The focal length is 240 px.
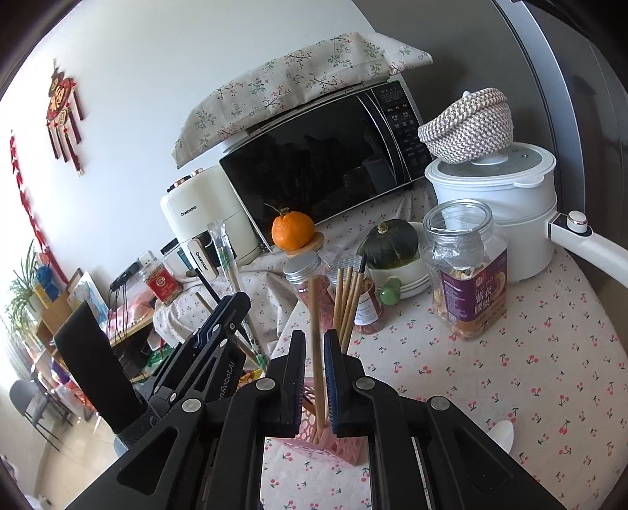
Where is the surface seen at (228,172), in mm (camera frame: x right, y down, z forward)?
(-189, -224, 464)

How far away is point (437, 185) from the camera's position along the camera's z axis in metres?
0.307

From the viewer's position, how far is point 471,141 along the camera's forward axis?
9.43 inches

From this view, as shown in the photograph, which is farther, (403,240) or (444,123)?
(403,240)

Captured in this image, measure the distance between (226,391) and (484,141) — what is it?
387 millimetres

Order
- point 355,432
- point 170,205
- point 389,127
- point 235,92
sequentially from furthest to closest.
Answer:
1. point 170,205
2. point 389,127
3. point 235,92
4. point 355,432

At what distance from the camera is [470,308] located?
9.38 inches

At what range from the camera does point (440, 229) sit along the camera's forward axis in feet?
0.775

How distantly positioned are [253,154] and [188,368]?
0.438 meters

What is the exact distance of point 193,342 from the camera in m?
0.182

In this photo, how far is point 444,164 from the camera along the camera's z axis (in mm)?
331

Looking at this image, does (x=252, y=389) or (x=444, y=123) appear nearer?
(x=252, y=389)

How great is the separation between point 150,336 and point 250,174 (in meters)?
0.827

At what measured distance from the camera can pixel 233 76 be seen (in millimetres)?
593

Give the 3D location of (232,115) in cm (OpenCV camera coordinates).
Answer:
(-16.6, -32.0, 38.4)

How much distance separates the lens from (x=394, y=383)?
284 millimetres

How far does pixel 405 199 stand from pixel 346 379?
57.5cm

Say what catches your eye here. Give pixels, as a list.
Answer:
- bare chopstick [315, 314]
